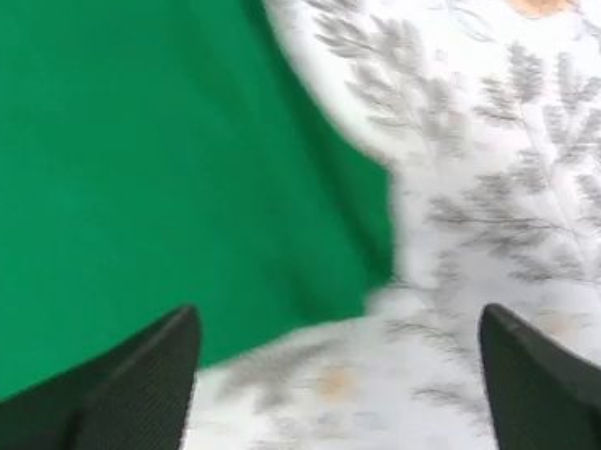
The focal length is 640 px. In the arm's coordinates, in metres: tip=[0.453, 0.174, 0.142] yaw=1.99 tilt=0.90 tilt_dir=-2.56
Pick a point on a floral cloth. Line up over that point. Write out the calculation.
Floral cloth: pixel (592, 41)
Going straight down, the gripper lands at: (400, 284)
Error right in the picture ≈ 0.078 m
Error up in the picture ≈ 0.099 m
Picture right, in the arm's axes = (cos(yaw), sin(yaw)) = (cos(1.99), sin(1.99)) = (-0.407, 0.913)
Picture up, in the arm's axes = (-sin(yaw), cos(yaw)) = (-0.913, -0.407)
Move = error right · picture right + error up · picture up = 0.078 · (-0.407, 0.913) + 0.099 · (-0.913, -0.407) = (-0.122, 0.031) m
Goal = tip + move = (0.453, 0.174) + (-0.122, 0.031) = (0.331, 0.205) m
Distance to move = √((-0.122)² + 0.031²) = 0.126 m
Lined up already (within 0.02 m)? 0.126 ≥ 0.02, so no
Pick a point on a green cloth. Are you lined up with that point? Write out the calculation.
Green cloth: pixel (113, 150)
Going straight down, the gripper lands at: (400, 284)
Error right in the picture ≈ -0.133 m
Error up in the picture ≈ 0.059 m
Picture right, in the arm's axes = (cos(yaw), sin(yaw)) = (cos(1.99), sin(1.99)) = (-0.407, 0.913)
Picture up, in the arm's axes = (-sin(yaw), cos(yaw)) = (-0.913, -0.407)
Move = error right · picture right + error up · picture up = -0.133 · (-0.407, 0.913) + 0.059 · (-0.913, -0.407) = (0.000, -0.145) m
Goal = tip + move = (0.453, 0.174) + (0.000, -0.145) = (0.453, 0.029) m
Distance to move = √(0.000² + (-0.145)²) = 0.145 m
Lined up (within 0.02 m)? 0.145 ≥ 0.02, so no
